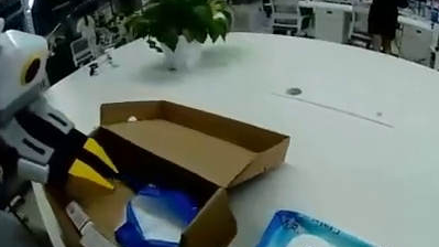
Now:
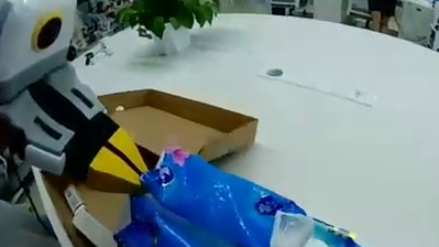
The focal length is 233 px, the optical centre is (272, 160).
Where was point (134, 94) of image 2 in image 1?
[147, 104]
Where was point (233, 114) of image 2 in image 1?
[263, 130]
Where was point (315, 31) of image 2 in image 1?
[324, 51]
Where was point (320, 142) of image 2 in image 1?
[349, 162]
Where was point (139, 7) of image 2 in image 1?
[152, 16]
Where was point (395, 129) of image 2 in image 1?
[417, 148]
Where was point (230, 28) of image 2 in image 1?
[239, 46]
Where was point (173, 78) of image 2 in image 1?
[186, 91]
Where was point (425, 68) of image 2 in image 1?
[435, 89]
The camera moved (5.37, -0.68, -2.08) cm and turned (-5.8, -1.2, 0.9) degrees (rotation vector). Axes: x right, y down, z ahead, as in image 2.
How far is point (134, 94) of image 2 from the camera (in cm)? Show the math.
Same point in image 1: (147, 104)
Lens distortion: too large to triangulate
Estimated depth ≈ 43.4 cm
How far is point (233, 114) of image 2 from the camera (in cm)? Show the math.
Same point in image 1: (263, 130)
Lens distortion: small
Corrected for the turn = (263, 130) rotated by (5.8, 1.2, -0.9) degrees = (267, 106)
Parallax in x = 267 − 233 = 34 px
Pixels from centre = 267 − 272 = -5 px
Depth = (focal length × move right − pixels from centre × move ahead) ÷ parallax = (233 × 5.37 − (-5) × (-2.08)) ÷ 34 = (1251.21 − 10.4) ÷ 34 = 1240.81 ÷ 34 = 36.5 cm
